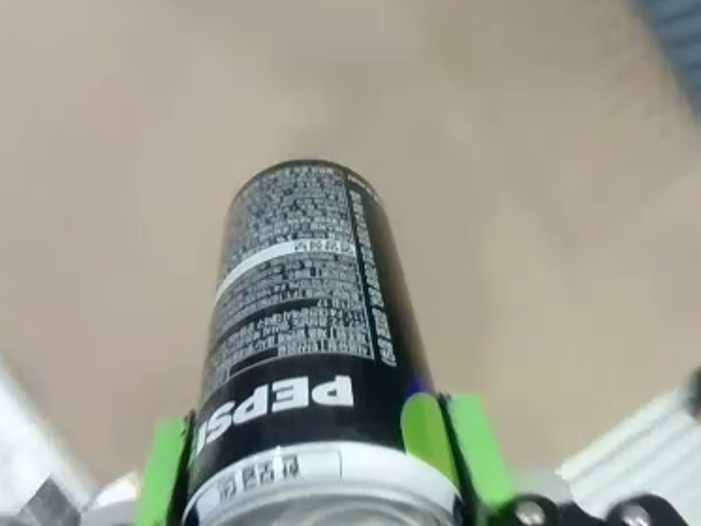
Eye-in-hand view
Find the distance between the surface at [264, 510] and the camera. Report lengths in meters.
0.102
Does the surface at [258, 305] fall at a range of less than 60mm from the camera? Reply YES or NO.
NO
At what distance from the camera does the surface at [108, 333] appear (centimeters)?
44.1
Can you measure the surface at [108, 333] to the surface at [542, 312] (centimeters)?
29.8
